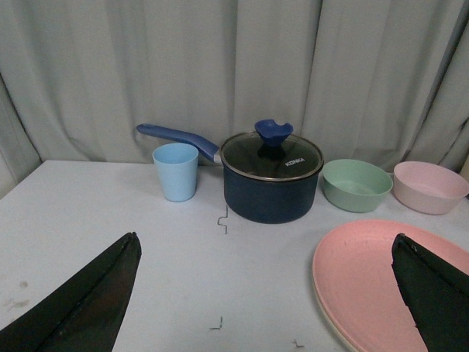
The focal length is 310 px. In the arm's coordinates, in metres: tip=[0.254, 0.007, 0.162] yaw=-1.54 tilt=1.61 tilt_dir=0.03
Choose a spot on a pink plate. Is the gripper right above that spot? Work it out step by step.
Pink plate: at (358, 294)
Spot straight below the gripper: below the image
Gap right in the image ≈ 0.158 m
Gap up in the image ≈ 0.182 m
Image right, in the arm's axes = (cos(yaw), sin(yaw)) = (cos(-1.54), sin(-1.54)) = (0.031, -1.000)
Image up, in the arm's axes = (-sin(yaw), cos(yaw)) = (1.000, 0.031)
Move = gap right * image right + gap up * image up = 0.158 * (0.031, -1.000) + 0.182 * (1.000, 0.031) = (0.187, -0.152) m
Target = tip + move = (0.254, 0.007) + (0.187, -0.152) = (0.441, -0.145) m
Length of the move = sqrt(0.187^2 + (-0.152)^2) = 0.241 m
Lined up (within 0.02 m)? 0.241 >= 0.02, so no
